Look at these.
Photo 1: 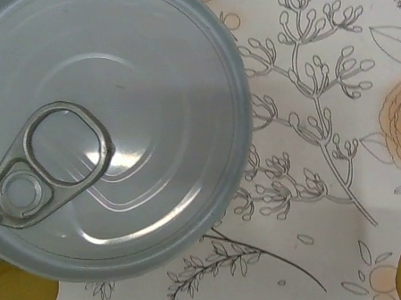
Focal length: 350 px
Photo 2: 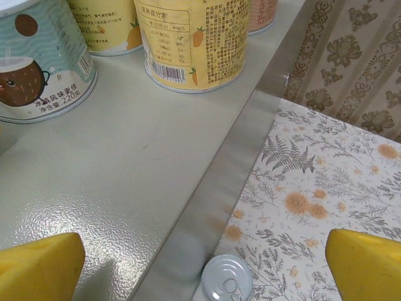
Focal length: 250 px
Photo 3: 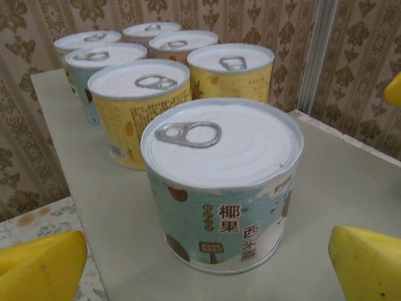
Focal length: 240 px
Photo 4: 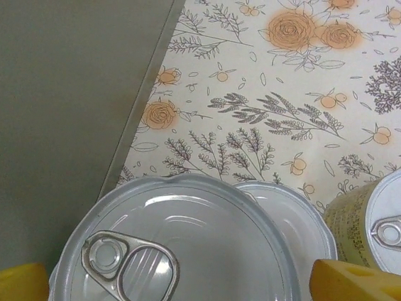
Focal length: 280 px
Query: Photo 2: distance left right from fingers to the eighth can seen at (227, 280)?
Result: right: 37 mm
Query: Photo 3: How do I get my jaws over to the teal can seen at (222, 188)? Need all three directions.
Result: right: 5 mm, up: 21 mm and forward: 5 mm
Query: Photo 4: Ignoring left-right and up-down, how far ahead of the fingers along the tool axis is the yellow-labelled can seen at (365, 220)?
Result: 47 mm
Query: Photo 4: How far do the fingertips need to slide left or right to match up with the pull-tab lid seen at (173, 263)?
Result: left: 2 mm
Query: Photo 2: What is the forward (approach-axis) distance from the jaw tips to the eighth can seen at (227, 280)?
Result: 174 mm
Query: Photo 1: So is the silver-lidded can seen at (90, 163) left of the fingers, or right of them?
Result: left
